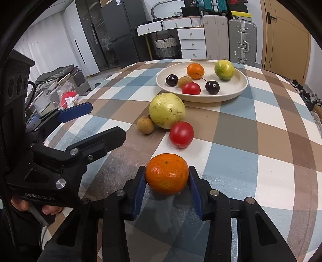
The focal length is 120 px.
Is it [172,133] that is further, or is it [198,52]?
[198,52]

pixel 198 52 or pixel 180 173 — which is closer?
pixel 180 173

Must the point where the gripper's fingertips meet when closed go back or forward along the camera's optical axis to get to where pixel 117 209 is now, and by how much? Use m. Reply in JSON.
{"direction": "back", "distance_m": 0.068}

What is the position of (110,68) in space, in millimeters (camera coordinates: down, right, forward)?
(-1782, -1432, 2513)

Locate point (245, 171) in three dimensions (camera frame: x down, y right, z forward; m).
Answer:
(0.042, 0.103, 0.135)

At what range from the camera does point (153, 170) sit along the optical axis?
0.112 meters

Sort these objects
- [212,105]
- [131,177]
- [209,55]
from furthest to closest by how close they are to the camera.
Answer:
[209,55] > [212,105] > [131,177]

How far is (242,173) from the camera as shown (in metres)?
0.135

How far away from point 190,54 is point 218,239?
2.108 m

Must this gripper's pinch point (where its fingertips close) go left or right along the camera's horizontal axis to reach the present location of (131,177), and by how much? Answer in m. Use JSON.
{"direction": "left", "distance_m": 0.050}

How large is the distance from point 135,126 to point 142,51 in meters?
2.343

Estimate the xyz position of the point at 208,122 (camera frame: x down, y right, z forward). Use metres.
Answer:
(-0.027, 0.070, 0.198)

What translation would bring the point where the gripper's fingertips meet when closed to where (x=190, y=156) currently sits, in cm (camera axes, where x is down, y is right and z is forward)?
(-1.3, 3.1, 3.7)

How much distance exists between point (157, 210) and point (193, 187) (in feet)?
0.211

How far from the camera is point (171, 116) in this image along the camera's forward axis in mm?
168

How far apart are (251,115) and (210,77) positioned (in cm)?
16.7

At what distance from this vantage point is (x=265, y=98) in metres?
0.217

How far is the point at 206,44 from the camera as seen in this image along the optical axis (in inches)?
52.85

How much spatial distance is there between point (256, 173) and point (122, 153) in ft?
0.665

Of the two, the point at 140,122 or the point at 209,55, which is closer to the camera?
the point at 140,122

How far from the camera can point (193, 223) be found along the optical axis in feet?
0.365

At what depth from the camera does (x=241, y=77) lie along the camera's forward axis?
243 mm

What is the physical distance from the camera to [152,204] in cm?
13.4

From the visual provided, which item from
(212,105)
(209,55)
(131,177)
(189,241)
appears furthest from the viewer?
(209,55)

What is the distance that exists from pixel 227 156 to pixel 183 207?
0.088 metres

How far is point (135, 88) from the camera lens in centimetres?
33.9

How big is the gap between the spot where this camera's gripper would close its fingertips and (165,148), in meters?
0.057
